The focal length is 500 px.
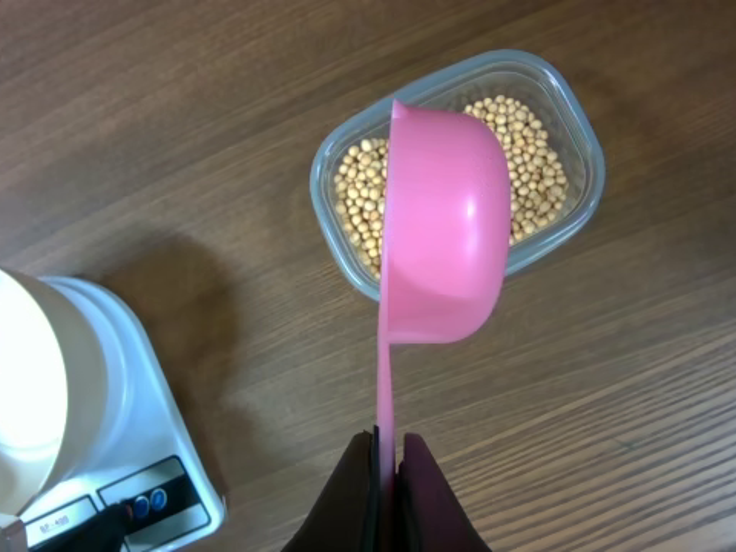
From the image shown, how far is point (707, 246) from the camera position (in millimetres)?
323

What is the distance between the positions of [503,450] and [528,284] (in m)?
0.12

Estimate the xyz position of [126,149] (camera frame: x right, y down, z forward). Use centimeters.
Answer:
(-18.7, -9.8, 39.1)

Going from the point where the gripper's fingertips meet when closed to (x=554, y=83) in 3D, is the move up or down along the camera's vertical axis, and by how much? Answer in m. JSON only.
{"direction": "up", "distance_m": 0.143}

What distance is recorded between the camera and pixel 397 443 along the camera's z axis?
0.35 m

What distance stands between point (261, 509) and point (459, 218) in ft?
1.03

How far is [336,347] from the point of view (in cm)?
35.8

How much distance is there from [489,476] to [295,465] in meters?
0.14

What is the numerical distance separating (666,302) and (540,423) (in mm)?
118

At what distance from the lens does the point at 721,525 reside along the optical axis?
1.024 feet

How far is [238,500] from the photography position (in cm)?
36.2

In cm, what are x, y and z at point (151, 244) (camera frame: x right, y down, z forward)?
(-16.4, -2.4, 38.4)

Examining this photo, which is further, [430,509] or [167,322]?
[167,322]

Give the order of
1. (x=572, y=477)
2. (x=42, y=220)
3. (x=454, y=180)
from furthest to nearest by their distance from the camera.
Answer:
(x=42, y=220), (x=572, y=477), (x=454, y=180)

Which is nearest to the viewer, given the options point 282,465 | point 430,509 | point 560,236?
point 430,509

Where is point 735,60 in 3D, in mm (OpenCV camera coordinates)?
(252, -148, 327)

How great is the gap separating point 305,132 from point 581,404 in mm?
274

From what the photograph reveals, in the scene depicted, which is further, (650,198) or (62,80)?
(62,80)

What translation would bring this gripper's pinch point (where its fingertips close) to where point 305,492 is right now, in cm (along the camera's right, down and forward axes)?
(-4.8, 12.0, 26.0)

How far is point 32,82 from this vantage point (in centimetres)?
40.8

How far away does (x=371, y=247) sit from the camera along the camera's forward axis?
0.29 meters

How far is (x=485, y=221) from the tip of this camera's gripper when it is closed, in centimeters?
6.2

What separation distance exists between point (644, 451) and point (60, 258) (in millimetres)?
449

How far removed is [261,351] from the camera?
1.200 feet

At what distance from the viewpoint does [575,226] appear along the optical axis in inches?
10.68

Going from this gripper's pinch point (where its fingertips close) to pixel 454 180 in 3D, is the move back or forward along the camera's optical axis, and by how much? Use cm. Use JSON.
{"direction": "forward", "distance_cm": 2.9}
